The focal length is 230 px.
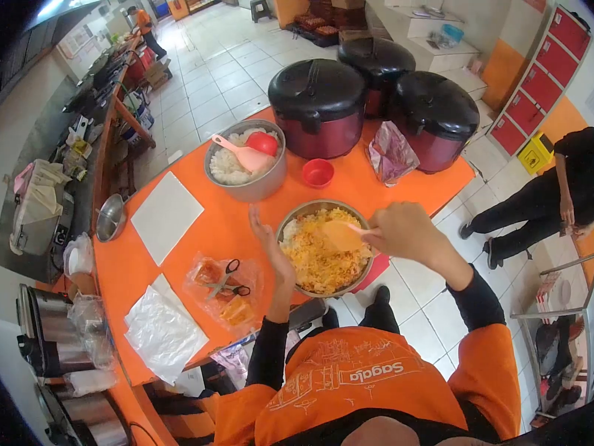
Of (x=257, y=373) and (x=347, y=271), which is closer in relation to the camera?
(x=257, y=373)

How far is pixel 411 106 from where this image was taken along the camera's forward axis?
1.567 ft

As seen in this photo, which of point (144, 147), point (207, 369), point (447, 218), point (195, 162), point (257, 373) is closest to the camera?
point (257, 373)

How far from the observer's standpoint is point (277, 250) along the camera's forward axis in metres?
0.38

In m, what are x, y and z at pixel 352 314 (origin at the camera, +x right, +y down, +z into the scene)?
(0.334, 0.557, 1.283)

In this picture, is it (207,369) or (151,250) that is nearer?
(151,250)

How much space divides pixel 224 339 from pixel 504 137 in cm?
275.2

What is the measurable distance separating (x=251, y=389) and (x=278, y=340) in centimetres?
11.2

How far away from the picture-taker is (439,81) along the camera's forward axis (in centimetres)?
45.6

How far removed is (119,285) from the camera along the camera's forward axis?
24.48 inches

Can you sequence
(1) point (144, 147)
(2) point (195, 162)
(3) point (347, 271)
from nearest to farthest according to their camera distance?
(3) point (347, 271), (2) point (195, 162), (1) point (144, 147)

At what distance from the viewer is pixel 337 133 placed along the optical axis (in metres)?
0.58

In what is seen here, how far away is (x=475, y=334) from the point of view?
0.23m

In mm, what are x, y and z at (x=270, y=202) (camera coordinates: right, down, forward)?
(-78, -59, 665)

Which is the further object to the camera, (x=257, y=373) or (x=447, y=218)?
(x=447, y=218)

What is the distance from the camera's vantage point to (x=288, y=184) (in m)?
0.67

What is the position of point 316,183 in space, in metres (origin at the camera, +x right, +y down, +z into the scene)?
(0.055, -0.110, 0.636)

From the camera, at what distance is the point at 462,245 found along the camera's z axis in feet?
4.55

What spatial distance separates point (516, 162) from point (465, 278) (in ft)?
8.70

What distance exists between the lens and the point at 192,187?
73.3 centimetres

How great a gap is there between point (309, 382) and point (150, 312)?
0.60 meters

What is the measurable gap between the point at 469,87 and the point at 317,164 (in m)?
2.13

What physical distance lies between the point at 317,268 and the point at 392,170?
341 millimetres
